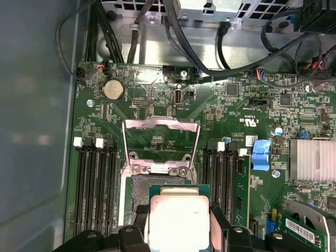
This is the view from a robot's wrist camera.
(1) distance from camera to the finned heat sink near <312, 160>?
Solution: Approx. 20.3 centimetres
(2) Quick one: depth of the surface at <246, 36>?
Solution: Approx. 23.9 centimetres
(3) The blue connector near <260, 154> — depth?
Solution: Approx. 21.1 centimetres
(4) Tell me how far into the scene the surface at <39, 134> sits, measured from the camera.
Solution: Approx. 15.8 centimetres
(5) What depth would a depth sensor at the camera report for the surface at <151, 221>?
Solution: Approx. 14.6 centimetres
